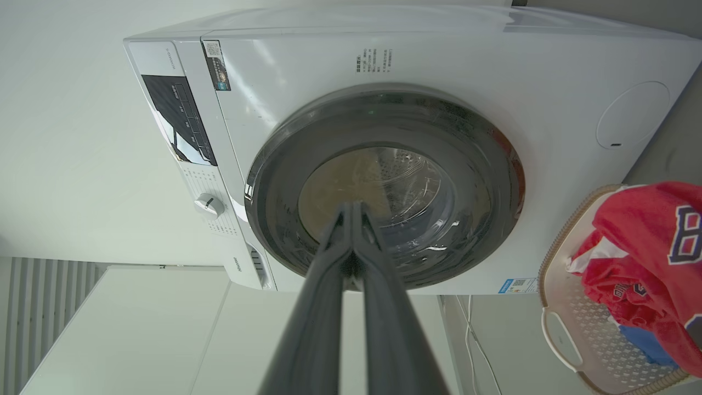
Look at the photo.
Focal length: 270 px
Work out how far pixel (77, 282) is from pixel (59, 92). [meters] approximately 1.413 m
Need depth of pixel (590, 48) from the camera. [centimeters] approximately 34.0 cm
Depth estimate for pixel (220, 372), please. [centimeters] approximately 112.1 cm
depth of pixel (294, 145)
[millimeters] approximately 390 mm
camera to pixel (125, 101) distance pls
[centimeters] approximately 96.7 cm
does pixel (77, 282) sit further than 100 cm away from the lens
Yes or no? yes
